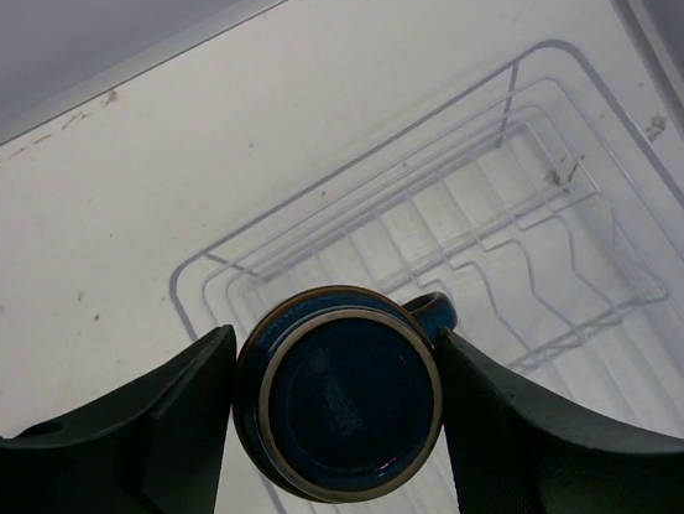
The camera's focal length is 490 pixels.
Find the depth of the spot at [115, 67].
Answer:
48.8 centimetres
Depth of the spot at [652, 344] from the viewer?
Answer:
38.0 centimetres
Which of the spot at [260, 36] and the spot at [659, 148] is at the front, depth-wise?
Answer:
the spot at [659, 148]
